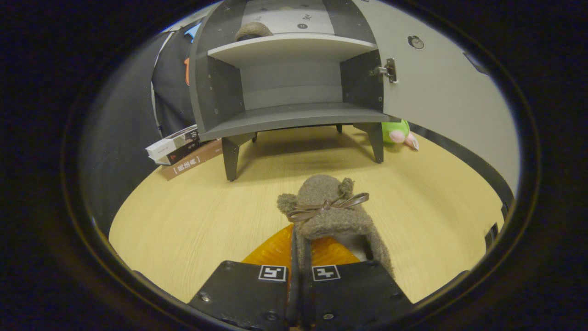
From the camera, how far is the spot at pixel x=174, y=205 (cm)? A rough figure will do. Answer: About 22 centimetres.
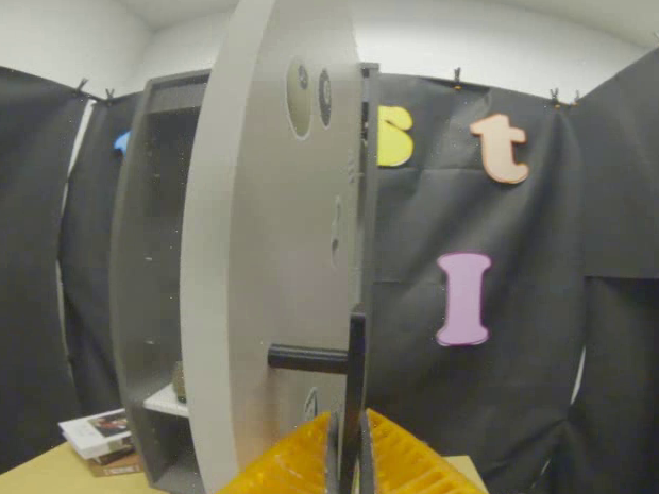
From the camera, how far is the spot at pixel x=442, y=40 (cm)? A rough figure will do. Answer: About 115 centimetres.
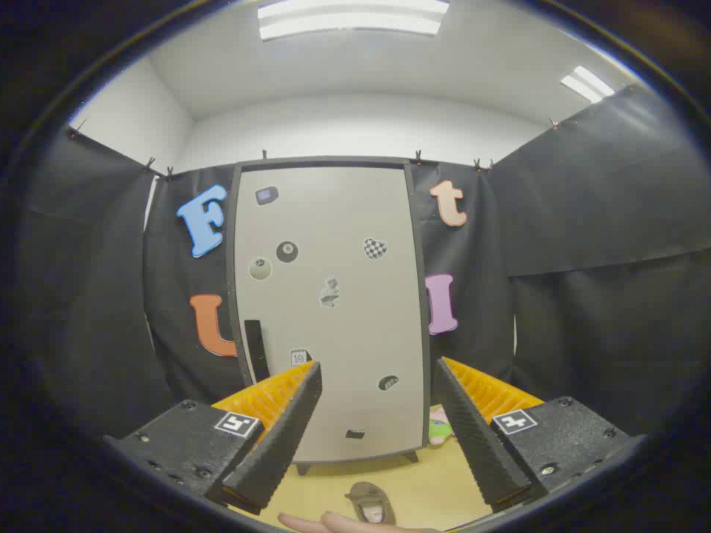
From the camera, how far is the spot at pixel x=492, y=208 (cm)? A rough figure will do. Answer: About 108 centimetres.
